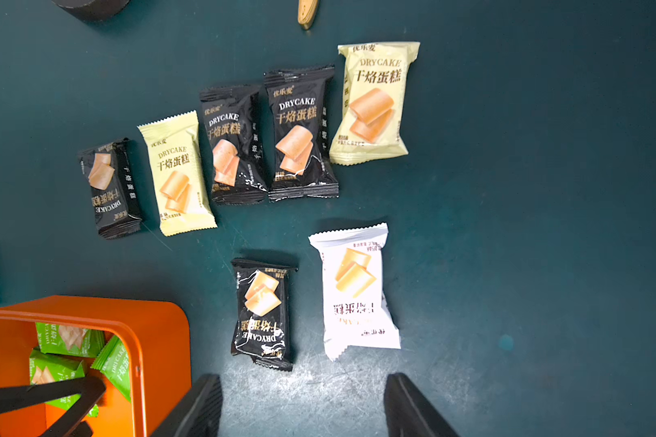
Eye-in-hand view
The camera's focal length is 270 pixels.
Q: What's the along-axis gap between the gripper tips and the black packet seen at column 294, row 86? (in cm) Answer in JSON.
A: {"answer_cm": 16.5}
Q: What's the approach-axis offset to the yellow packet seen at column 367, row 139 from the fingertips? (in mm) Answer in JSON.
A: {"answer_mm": 138}
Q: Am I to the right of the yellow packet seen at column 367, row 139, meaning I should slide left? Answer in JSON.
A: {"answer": false}
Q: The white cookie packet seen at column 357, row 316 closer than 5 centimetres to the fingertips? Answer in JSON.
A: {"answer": false}
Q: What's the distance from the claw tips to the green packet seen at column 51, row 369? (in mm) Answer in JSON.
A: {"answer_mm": 304}
